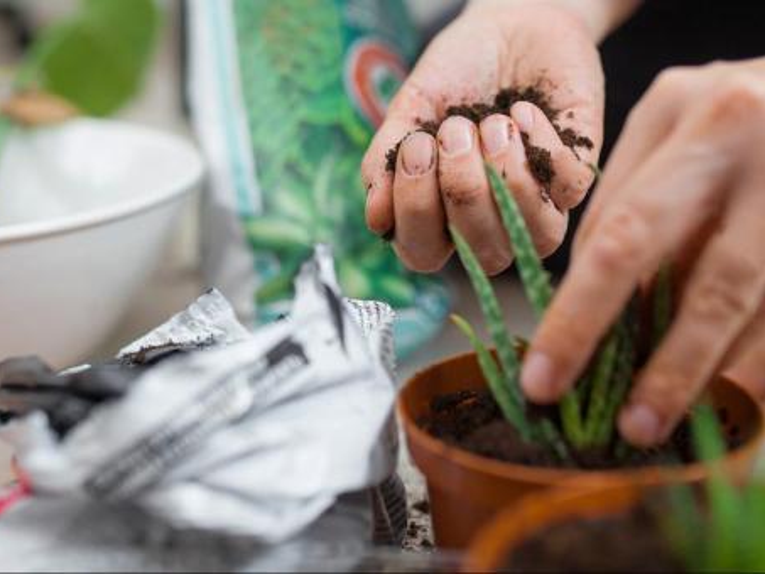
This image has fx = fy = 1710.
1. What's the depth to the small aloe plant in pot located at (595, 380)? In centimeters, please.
That's 62.7cm.
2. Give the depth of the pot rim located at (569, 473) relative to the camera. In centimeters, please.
58.9cm.
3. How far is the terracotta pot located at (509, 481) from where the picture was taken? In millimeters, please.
Close to 585mm.
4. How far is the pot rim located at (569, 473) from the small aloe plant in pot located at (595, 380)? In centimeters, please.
About 5.0cm.
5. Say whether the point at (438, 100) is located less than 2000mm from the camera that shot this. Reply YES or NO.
YES.
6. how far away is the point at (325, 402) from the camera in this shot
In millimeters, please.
Approximately 637mm.
